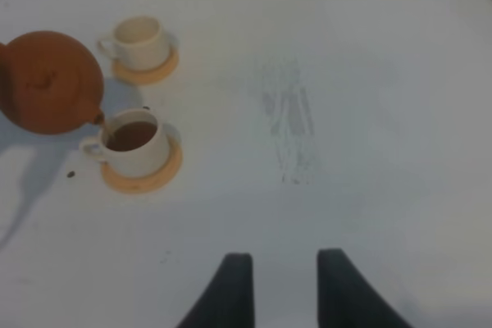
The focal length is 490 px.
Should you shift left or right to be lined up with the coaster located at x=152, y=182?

left

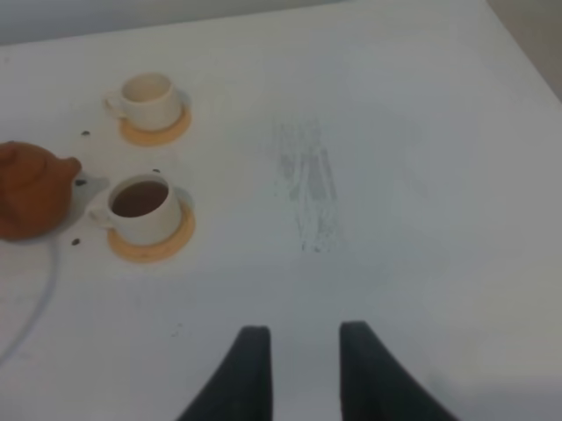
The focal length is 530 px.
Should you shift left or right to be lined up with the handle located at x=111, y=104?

left

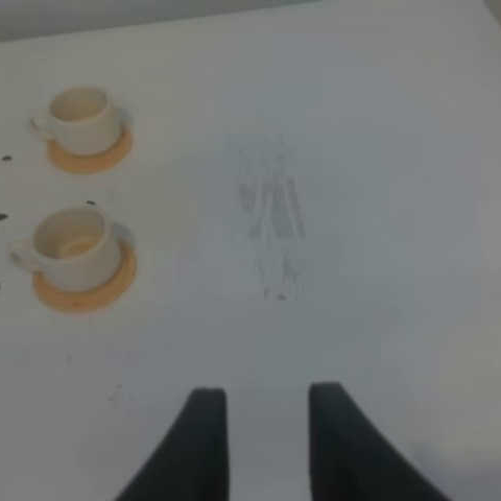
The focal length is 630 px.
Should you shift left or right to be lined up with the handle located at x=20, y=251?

left

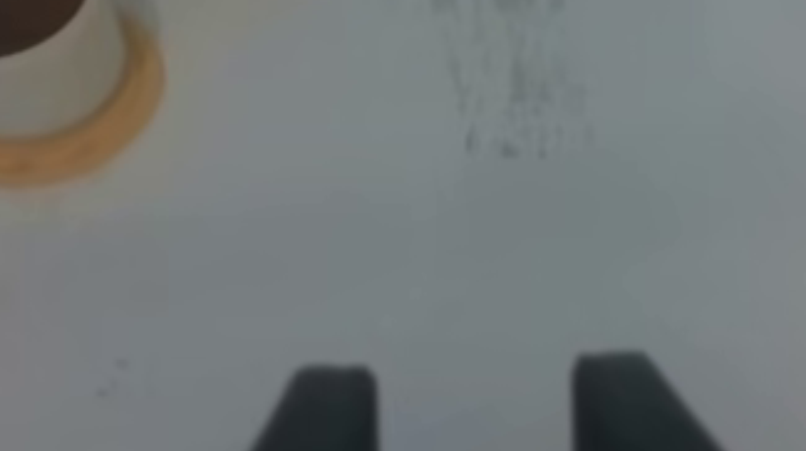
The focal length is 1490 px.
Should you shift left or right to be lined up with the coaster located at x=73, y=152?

left

